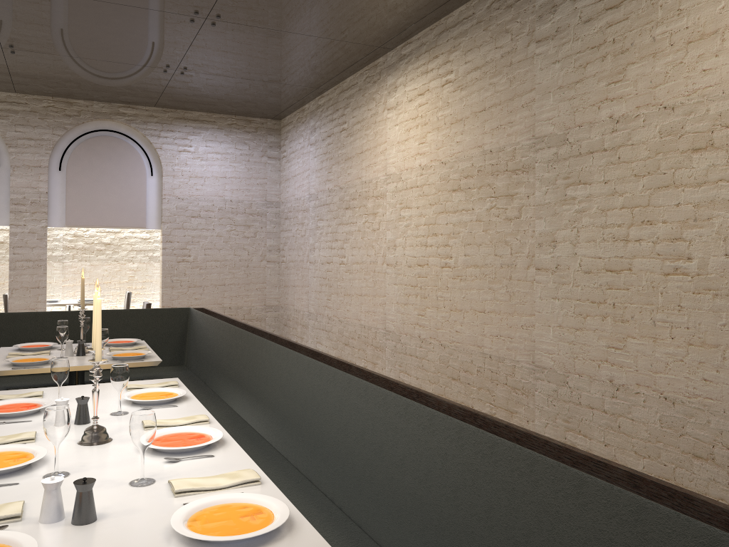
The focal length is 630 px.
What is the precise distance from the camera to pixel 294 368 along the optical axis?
334 cm

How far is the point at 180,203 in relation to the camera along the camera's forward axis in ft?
33.3

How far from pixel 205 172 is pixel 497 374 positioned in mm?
6633

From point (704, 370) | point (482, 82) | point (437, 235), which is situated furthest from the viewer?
point (437, 235)

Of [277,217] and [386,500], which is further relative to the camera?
[277,217]

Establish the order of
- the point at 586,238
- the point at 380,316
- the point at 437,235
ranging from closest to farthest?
the point at 586,238
the point at 437,235
the point at 380,316

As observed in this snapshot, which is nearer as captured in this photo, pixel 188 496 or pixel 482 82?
pixel 188 496

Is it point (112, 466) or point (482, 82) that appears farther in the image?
point (482, 82)

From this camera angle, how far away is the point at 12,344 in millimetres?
5534

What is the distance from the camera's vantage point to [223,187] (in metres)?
10.4

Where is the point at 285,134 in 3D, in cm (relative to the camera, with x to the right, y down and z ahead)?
(-133, -190, 1063)

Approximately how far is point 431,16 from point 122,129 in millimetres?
5846

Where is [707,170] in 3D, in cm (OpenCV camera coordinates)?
(197, -44, 361)

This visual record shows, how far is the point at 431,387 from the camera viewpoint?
6.30m

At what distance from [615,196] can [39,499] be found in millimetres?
3692

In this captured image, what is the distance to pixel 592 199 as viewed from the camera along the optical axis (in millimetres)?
4400

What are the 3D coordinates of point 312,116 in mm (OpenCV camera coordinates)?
(-774, -1958, 9463)

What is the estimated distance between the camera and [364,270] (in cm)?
775

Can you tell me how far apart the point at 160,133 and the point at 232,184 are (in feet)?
4.51

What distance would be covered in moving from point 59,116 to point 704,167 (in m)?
8.83

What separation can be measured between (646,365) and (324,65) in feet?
17.4

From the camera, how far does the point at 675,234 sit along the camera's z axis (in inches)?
150

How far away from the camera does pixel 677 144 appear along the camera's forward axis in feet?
12.5
